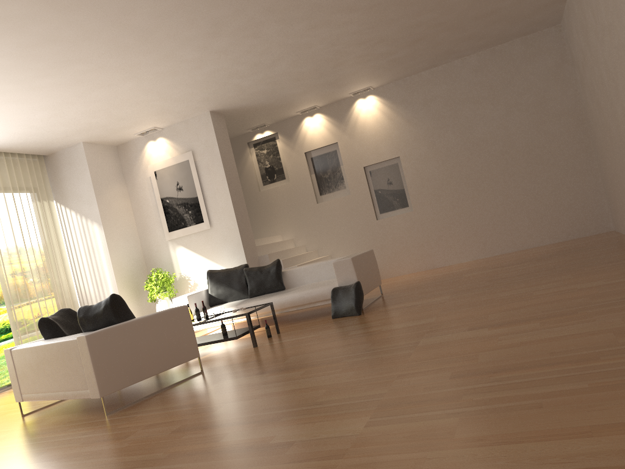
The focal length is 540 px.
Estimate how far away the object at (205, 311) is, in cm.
716.9
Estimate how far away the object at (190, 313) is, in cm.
713.6
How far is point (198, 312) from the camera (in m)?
7.073
